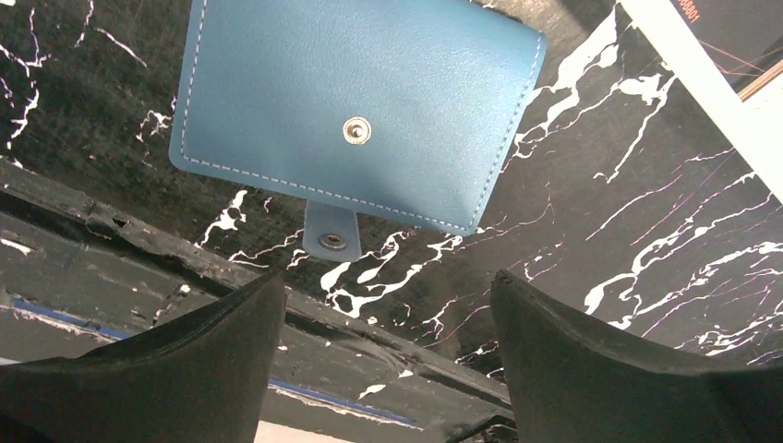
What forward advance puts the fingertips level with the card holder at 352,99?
0.028 meters.
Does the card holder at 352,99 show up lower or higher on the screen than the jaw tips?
Higher.
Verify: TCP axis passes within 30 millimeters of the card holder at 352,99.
No.
